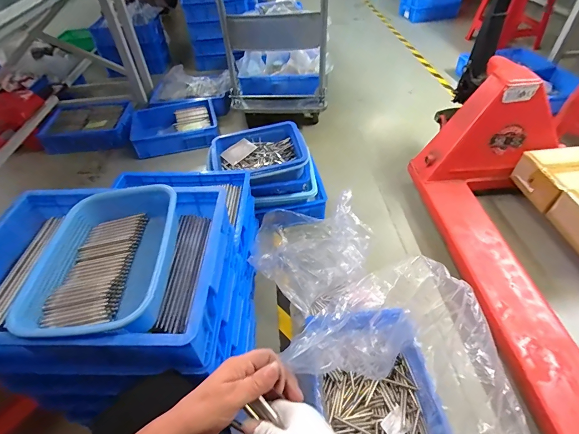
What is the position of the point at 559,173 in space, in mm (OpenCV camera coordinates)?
(839, -134, 1067)

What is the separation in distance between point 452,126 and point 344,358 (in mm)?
908

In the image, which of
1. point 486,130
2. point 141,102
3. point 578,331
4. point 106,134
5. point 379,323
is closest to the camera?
point 379,323

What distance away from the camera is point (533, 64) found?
75.12 inches

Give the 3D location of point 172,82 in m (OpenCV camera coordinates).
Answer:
(-0.674, -0.771, 1.889)

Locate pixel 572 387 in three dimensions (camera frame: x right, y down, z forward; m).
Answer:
(0.624, 0.377, 0.757)

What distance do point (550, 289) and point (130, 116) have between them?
74.26 inches

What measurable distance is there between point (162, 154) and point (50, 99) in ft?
2.134

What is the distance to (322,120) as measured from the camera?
1760 millimetres

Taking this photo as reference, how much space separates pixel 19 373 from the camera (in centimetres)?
47.9

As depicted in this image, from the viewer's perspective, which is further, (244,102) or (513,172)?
(244,102)

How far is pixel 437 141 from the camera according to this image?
1240mm

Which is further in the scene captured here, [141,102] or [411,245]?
[141,102]

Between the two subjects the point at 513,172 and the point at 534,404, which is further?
the point at 513,172

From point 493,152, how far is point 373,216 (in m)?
0.461

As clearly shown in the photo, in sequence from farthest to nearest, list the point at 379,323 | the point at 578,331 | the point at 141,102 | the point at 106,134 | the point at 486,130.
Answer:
the point at 141,102 → the point at 106,134 → the point at 486,130 → the point at 578,331 → the point at 379,323

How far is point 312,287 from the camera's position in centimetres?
98.5

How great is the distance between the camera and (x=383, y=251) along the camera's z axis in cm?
114.5

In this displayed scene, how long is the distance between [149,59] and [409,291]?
2.151m

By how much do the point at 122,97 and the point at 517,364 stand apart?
1913 millimetres

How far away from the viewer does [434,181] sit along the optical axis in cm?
122.8

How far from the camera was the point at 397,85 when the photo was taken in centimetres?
187.6

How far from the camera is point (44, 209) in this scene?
0.611m
